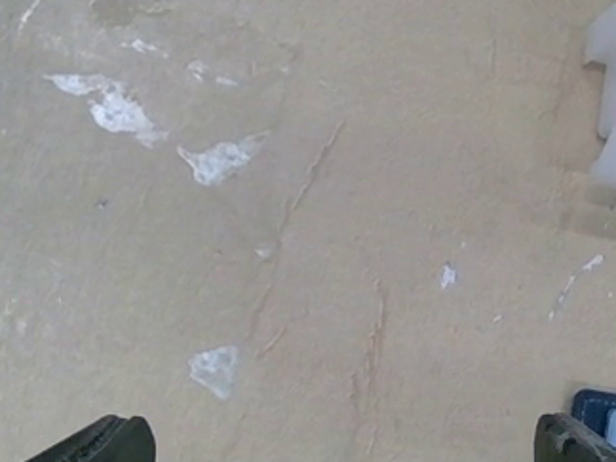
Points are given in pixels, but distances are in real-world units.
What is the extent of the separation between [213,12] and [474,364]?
0.494 feet

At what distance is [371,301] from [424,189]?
0.144ft

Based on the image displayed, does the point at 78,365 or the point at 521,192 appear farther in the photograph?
the point at 521,192

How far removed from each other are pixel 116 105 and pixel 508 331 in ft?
0.504

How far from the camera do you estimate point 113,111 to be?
28.2 cm

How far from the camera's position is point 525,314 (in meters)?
0.281

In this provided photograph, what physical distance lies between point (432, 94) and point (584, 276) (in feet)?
0.278

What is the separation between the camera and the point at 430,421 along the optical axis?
0.272 metres

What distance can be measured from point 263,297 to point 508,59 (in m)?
0.124

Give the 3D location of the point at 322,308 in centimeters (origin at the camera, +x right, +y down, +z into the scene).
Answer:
(0.5, 2.7, 27.6)

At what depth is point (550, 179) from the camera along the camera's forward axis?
29.0cm

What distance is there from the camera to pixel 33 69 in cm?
28.2

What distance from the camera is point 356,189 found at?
284mm

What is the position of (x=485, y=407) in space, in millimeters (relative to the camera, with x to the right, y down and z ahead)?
(62, 61, 274)

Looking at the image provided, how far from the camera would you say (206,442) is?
0.871ft

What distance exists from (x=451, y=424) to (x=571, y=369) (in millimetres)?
48

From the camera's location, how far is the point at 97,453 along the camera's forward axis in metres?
0.120

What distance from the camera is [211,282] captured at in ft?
0.901

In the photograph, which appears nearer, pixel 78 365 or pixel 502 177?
pixel 78 365

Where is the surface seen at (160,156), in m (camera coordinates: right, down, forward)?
(-0.048, -0.024, 0.281)
